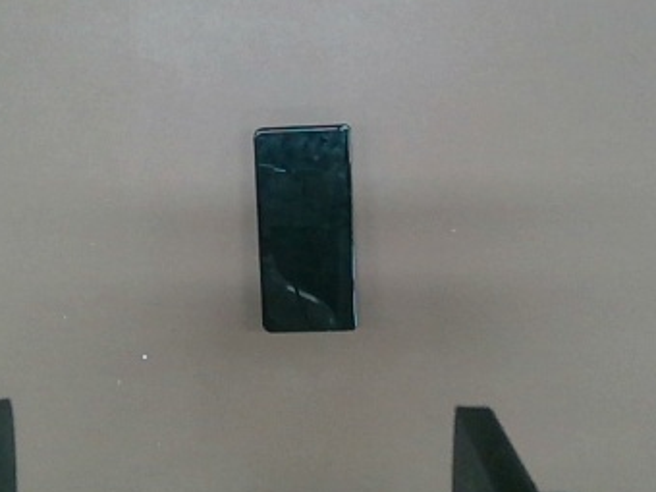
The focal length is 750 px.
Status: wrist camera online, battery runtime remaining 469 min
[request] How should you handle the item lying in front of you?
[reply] Grip gently by the long sides.
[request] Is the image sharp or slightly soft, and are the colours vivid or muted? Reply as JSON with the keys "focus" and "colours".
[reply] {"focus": "slightly soft", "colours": "muted"}
[request] Given the gripper's current pointing direction, how far ahead of the fingertips is the phone at x=307, y=228? In cm, please. Round it.
[reply] 39 cm.
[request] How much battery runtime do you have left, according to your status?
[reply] I have 469 minutes of battery runtime left.
[request] How far to the left or right of where the gripper is pointing is the phone at x=307, y=228? In cm, please. Round it.
[reply] Right 3 cm.
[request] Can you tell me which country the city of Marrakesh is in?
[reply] Marrakesh is in Morocco.
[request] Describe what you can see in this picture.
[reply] A dark, glossy rectangular object lies on a plain brownish-grey surface, with dark gripper tips showing at the bottom edge.
